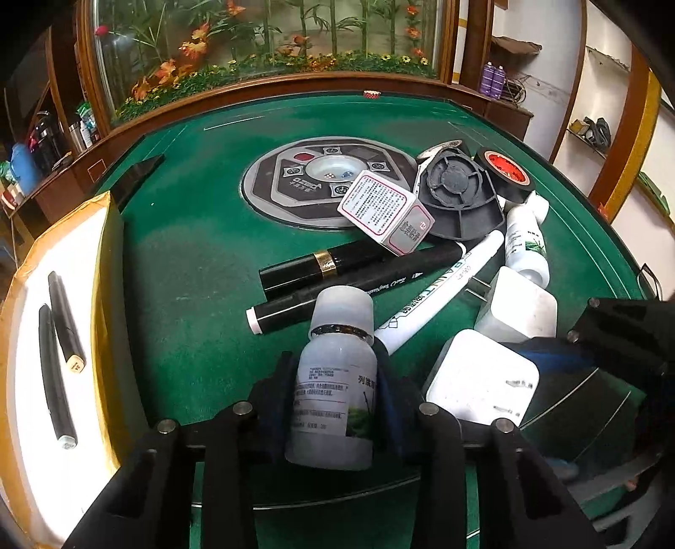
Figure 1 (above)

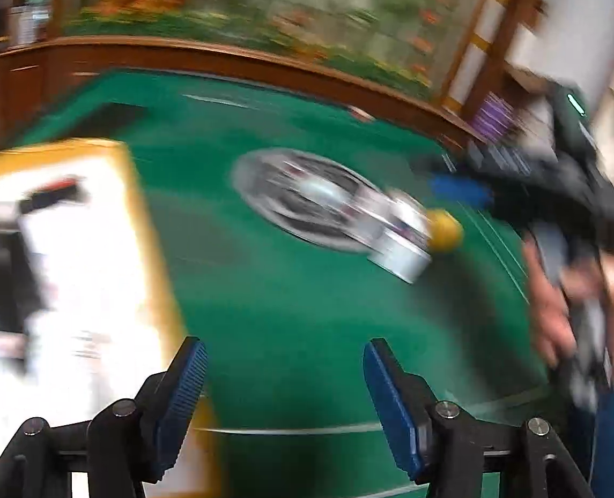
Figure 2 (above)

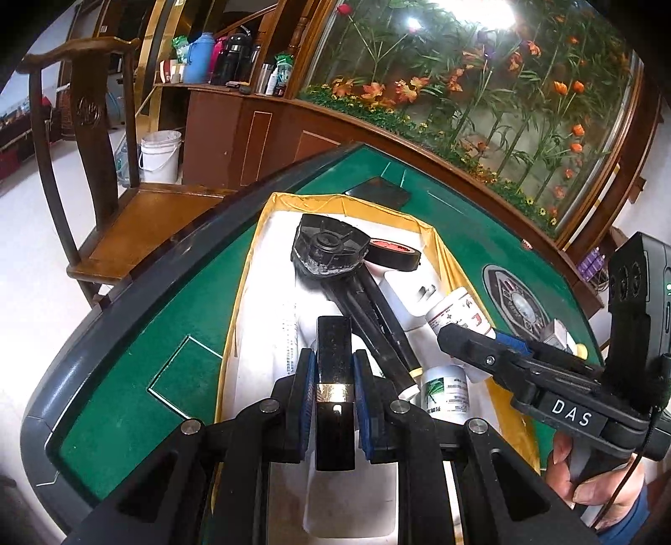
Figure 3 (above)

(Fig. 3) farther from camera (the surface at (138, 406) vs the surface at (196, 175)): the surface at (196, 175)
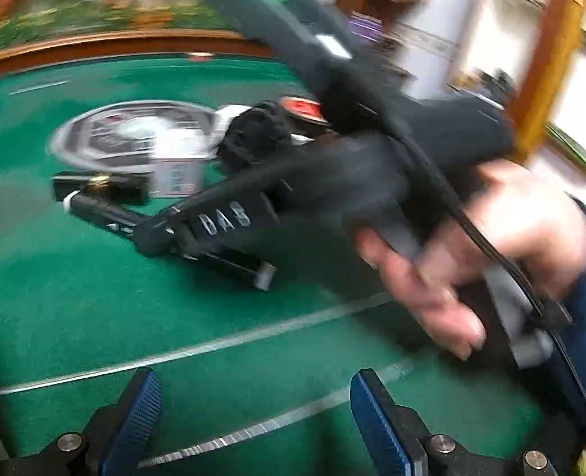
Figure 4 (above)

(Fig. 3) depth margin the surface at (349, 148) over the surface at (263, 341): 38.8 centimeters
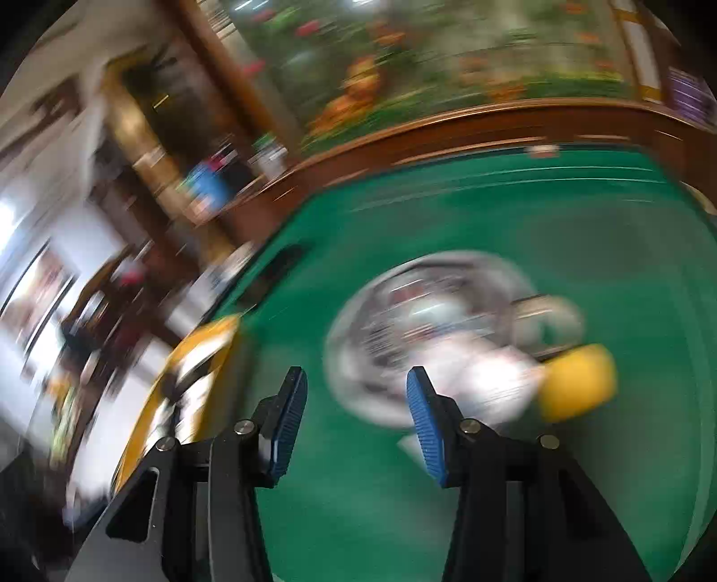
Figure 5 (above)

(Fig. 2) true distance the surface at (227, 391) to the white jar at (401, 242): 19.2 centimeters
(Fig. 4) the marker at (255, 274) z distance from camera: 18.0 centimeters
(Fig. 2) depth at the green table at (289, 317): 22.4 centimeters
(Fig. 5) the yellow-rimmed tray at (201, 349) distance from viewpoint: 34.7 centimeters
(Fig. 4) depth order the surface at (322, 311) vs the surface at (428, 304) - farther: the surface at (322, 311)
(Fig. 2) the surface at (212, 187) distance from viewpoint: 31.2 centimeters
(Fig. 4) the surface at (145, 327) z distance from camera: 15.4 centimeters
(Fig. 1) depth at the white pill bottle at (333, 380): 8.9 centimeters
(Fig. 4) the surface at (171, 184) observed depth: 22.6 centimeters
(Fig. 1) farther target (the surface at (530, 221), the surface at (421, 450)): the surface at (530, 221)
